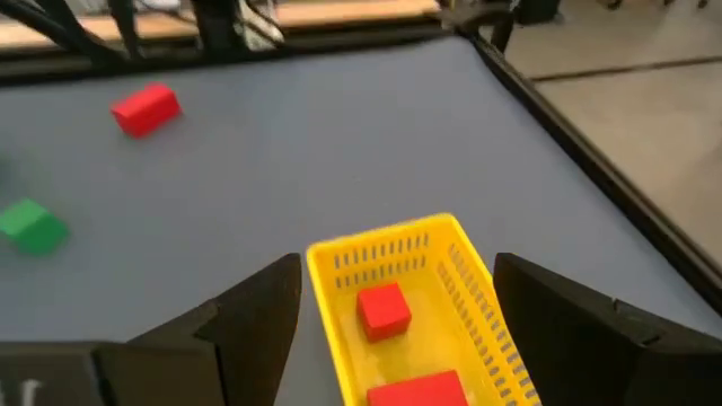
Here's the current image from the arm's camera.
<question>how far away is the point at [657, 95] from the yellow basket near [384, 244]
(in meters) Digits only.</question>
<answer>2.532</answer>
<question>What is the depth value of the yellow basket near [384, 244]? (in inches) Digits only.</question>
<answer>10.2</answer>
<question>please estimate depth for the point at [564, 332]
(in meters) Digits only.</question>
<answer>0.074</answer>
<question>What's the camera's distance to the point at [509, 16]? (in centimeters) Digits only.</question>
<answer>55.0</answer>
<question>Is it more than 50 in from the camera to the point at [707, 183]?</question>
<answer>Yep</answer>
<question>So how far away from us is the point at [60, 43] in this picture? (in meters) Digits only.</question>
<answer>0.417</answer>
